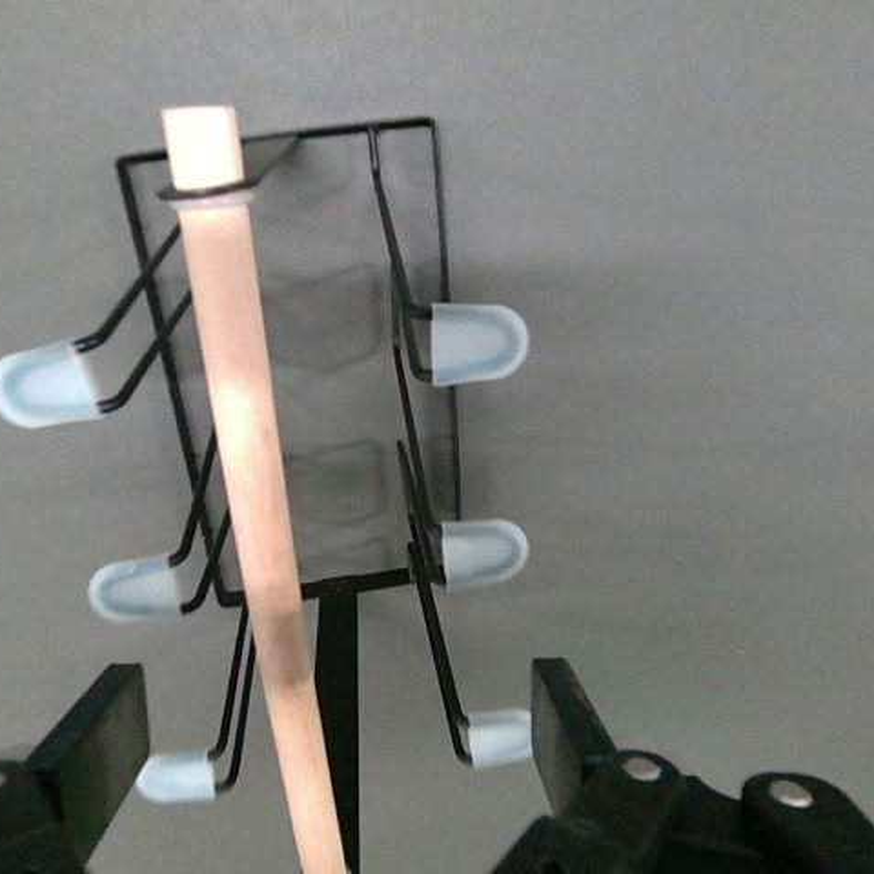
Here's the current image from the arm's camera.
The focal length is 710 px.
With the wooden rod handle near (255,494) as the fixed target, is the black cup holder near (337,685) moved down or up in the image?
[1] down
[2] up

2

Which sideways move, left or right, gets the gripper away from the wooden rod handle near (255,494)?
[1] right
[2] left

1

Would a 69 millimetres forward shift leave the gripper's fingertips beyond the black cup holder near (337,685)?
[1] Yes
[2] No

2

